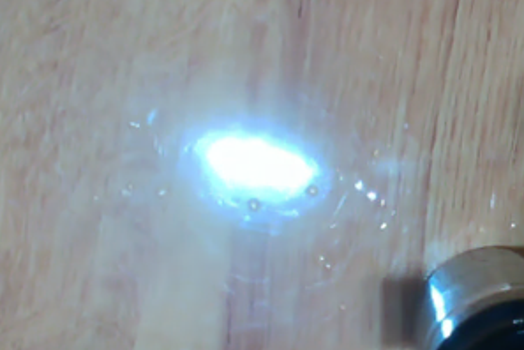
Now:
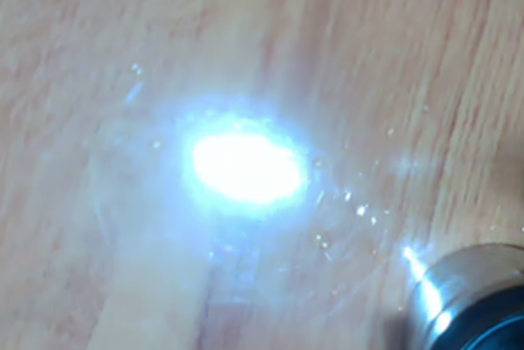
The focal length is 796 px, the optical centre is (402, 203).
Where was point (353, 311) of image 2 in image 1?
[363, 323]
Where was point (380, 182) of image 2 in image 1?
[372, 200]
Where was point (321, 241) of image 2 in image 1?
[325, 262]
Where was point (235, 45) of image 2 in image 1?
[222, 90]
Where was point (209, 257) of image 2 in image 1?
[223, 289]
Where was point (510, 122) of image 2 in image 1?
[488, 130]
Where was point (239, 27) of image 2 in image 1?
[223, 73]
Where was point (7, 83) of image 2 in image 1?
[19, 152]
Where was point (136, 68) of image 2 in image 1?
[134, 123]
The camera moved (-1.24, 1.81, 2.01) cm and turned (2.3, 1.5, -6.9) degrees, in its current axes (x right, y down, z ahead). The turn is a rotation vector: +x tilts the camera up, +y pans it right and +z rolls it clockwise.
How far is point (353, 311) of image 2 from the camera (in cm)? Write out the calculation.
Same point in image 1: (363, 323)
Lens distortion: small
Without the rotation = (363, 323) rotated by (-2.3, -1.5, 6.9) degrees = (326, 349)
Parallax in y = 349 − 311 = 38 px
Pixels from centre = 349 − 203 = 146 px
Depth = (focal length × move down − pixels from centre × move ahead) / parallax = (796 × 1.81 − 146 × 2.01) / 38 = (1440.76 − 293.46) / 38 = 1147.3 / 38 = 30.2 cm
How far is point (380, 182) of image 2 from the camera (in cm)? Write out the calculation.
Same point in image 1: (372, 200)
Lens distortion: small
Without the rotation = (372, 200) rotated by (-2.3, -1.5, 6.9) degrees = (350, 227)
Parallax in y = 227 − 182 = 45 px
Pixels from centre = 227 − 203 = 24 px
Depth = (focal length × move down − pixels from centre × move ahead) / parallax = (796 × 1.81 − 24 × 2.01) / 45 = (1440.76 − 48.24) / 45 = 1392.52 / 45 = 30.9 cm
